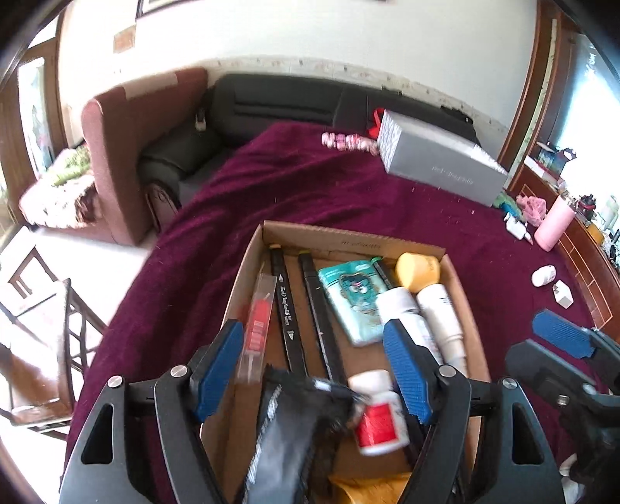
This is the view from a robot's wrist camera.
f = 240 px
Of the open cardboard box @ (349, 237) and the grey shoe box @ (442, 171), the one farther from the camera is the grey shoe box.
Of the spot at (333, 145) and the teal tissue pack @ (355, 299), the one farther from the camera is the spot at (333, 145).
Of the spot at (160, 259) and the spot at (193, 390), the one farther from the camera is the spot at (160, 259).
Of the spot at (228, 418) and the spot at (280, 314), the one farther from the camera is the spot at (280, 314).
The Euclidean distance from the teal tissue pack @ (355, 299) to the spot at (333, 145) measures 40.4 cm.
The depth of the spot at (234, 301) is 15.8 cm.
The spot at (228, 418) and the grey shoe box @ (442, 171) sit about 50.4 cm from each other.
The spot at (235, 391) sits 14.5 cm from the camera.
